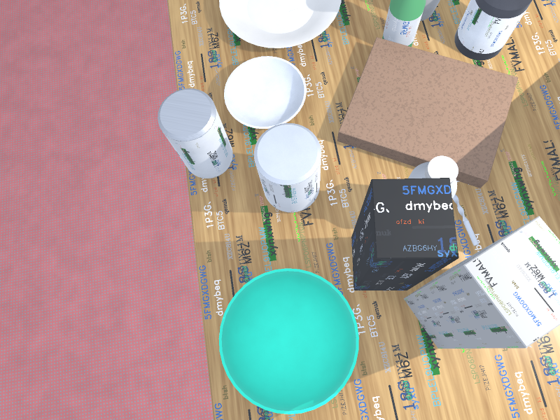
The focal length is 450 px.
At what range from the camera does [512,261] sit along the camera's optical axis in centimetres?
32.6

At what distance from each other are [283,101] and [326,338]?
12.70 inches

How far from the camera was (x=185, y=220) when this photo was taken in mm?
1401

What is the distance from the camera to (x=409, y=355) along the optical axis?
52.4 cm

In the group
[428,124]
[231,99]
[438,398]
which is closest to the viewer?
[438,398]

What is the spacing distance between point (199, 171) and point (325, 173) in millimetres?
164

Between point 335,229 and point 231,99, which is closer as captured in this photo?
point 335,229

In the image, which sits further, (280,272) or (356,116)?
(356,116)

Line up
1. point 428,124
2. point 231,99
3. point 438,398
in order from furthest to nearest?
point 231,99 > point 428,124 > point 438,398

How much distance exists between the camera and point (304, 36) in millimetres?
646

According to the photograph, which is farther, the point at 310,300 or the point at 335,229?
the point at 335,229

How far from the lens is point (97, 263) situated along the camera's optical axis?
1379 mm

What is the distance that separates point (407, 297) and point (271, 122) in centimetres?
28.8

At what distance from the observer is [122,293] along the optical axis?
1.346 m

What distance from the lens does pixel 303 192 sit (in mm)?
518

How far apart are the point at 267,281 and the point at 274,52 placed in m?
0.341

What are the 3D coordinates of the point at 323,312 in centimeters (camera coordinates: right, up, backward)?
(5.2, -12.1, -53.4)

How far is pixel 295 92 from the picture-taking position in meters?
0.626

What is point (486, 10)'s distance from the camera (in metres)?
0.552

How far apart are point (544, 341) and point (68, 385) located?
1231mm

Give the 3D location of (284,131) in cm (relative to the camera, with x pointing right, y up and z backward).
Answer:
(0.5, 8.7, -49.9)

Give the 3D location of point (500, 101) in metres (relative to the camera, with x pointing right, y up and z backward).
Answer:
(0.284, 0.139, -0.580)

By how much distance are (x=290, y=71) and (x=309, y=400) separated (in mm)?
424
